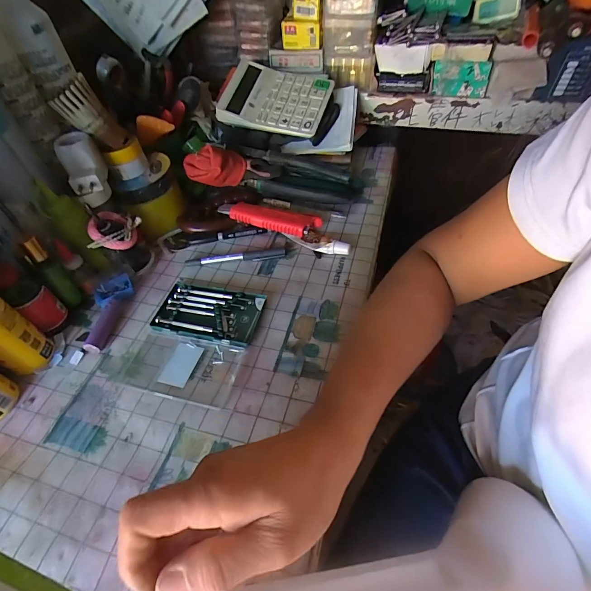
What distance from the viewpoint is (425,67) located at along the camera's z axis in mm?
540

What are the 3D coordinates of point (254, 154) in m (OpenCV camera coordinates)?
(-0.064, -0.218, 0.524)

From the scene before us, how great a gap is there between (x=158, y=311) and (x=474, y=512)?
1.240 ft

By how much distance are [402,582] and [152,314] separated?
353 millimetres

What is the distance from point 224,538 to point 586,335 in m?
0.241

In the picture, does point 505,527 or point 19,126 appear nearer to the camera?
point 505,527

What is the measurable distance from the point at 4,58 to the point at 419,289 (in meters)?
0.477

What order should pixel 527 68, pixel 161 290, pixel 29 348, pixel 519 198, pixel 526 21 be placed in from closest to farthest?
pixel 519 198 < pixel 29 348 < pixel 161 290 < pixel 527 68 < pixel 526 21

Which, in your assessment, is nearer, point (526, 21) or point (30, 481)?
point (30, 481)

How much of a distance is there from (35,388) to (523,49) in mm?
758

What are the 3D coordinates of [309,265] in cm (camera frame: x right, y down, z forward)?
(1.9, -4.0, 44.6)

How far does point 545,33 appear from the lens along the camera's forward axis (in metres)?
0.441

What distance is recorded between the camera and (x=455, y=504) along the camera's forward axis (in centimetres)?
33.5

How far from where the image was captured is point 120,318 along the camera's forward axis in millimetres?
404

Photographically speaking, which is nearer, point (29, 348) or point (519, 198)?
point (519, 198)

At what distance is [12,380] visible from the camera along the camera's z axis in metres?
0.355

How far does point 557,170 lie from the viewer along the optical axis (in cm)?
21.9

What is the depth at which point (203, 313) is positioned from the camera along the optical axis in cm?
39.6

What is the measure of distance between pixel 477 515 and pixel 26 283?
49.5 cm

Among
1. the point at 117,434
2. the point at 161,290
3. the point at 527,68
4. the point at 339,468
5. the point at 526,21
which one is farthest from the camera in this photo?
the point at 526,21

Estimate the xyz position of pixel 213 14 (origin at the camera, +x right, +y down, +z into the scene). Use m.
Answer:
(-0.127, -0.435, 0.523)

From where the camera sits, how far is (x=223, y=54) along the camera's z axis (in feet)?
1.921

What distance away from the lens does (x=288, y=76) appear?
55.0 cm
